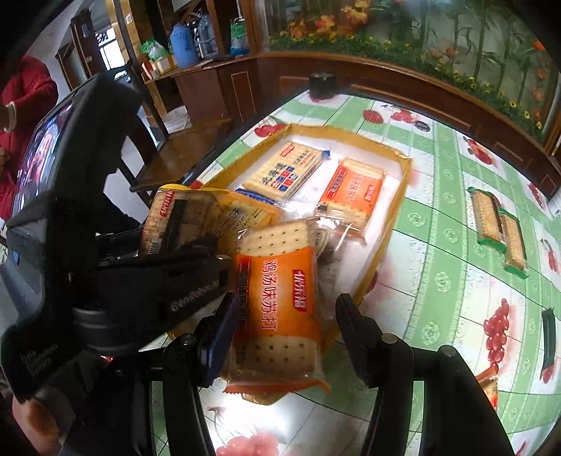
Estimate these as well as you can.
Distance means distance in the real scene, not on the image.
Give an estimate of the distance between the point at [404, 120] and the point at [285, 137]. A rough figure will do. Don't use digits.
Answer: twenty-seven centimetres
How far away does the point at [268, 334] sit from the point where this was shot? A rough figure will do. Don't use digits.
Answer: eleven centimetres
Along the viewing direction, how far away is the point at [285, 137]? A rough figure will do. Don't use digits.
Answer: twenty-nine centimetres
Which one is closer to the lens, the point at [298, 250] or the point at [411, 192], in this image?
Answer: the point at [298, 250]
